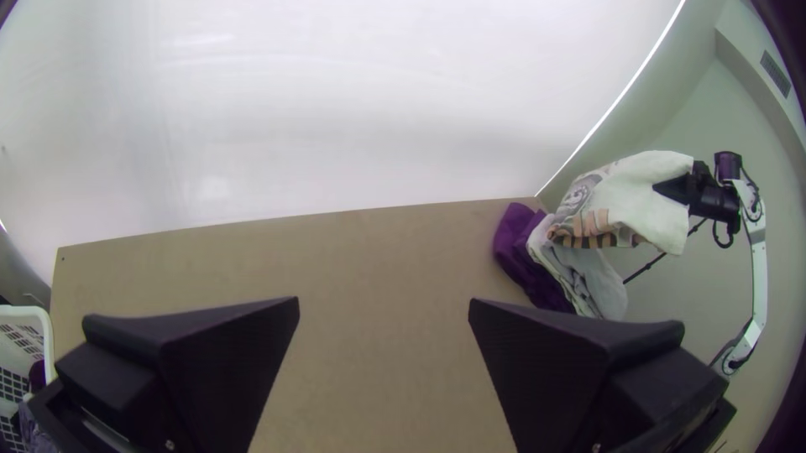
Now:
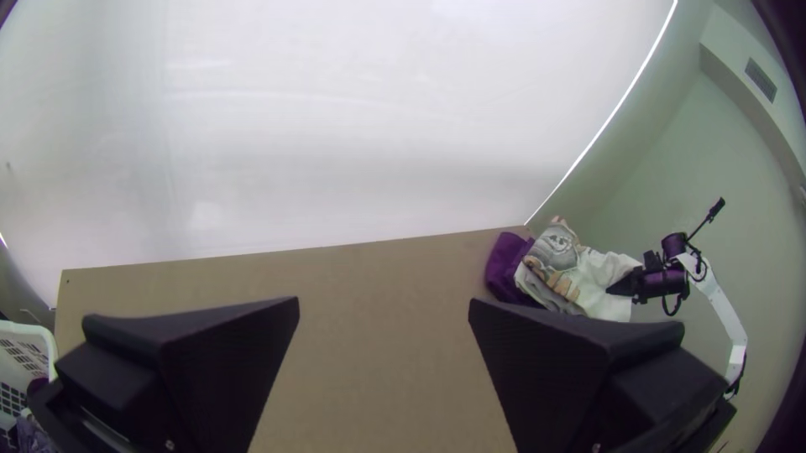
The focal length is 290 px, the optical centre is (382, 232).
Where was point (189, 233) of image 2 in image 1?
[187, 205]
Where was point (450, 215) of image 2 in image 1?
[458, 183]
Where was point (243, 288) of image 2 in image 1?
[240, 258]
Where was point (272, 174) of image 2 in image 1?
[270, 140]
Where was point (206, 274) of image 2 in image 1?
[202, 245]
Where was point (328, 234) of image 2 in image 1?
[331, 202]
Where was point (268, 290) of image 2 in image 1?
[265, 260]
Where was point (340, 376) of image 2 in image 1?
[339, 350]
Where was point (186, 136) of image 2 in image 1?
[180, 105]
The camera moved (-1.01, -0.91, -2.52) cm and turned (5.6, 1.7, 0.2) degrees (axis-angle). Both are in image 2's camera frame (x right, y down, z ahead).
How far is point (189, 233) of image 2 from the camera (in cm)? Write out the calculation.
In image 1: (187, 205)
Lens distortion: too large to triangulate
Depth ≈ 52.9 cm
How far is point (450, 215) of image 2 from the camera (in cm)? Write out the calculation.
In image 1: (458, 183)
Lens distortion: small
Corrected for the turn = (458, 183) rotated by (-5.6, -1.7, -0.2) degrees = (448, 212)
Disparity in y = 212 - 215 = -3 px, too small to triangulate
Depth ≈ 86.3 cm
